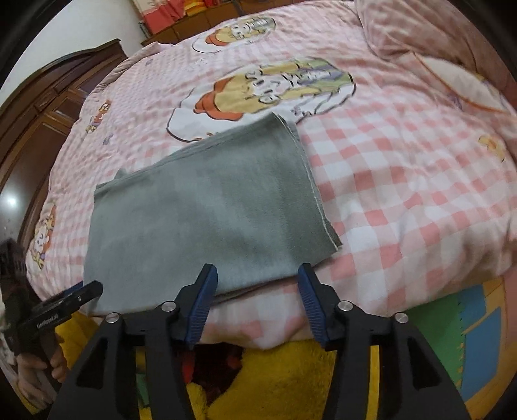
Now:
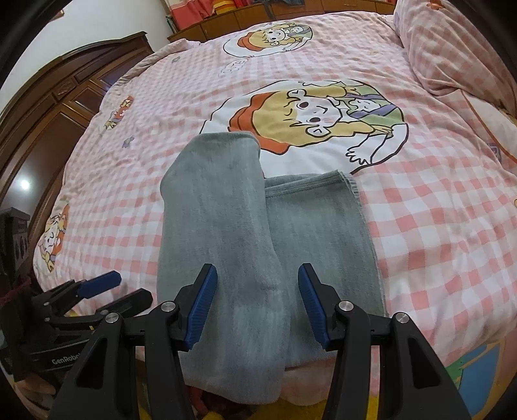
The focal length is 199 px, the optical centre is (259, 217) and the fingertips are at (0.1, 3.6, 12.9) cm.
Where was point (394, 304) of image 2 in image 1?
[347, 223]
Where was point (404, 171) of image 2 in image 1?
[348, 116]
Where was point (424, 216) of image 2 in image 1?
[367, 145]
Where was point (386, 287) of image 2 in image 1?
[335, 207]
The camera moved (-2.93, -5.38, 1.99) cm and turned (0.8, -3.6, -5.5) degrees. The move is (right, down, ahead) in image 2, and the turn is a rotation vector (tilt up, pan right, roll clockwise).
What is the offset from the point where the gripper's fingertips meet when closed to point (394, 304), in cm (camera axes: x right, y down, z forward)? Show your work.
Match in image 1: (347, 223)
Lens distortion: too large to triangulate
Depth by eye ~ 11.4 cm
Right of the camera ~ 10.2 cm
Down from the camera ~ 6.6 cm
Offset = (right, down, depth) - fingertips = (10.2, 6.6, 11.4) - (0.1, 3.6, 12.9) = (10.1, 3.0, -1.5) cm
Between the fingers? no
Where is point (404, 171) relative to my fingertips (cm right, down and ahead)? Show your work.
Match in image 1: (348, 116)
Lens distortion: too large to triangulate
Depth by eye ~ 16.5 cm
Right of the camera ~ 15.4 cm
Down from the camera ~ -4.8 cm
Offset = (right, down, depth) - fingertips = (15.4, -4.8, 16.5) - (0.1, 3.6, 12.9) = (15.3, -8.4, 3.6) cm
Between the fingers? no
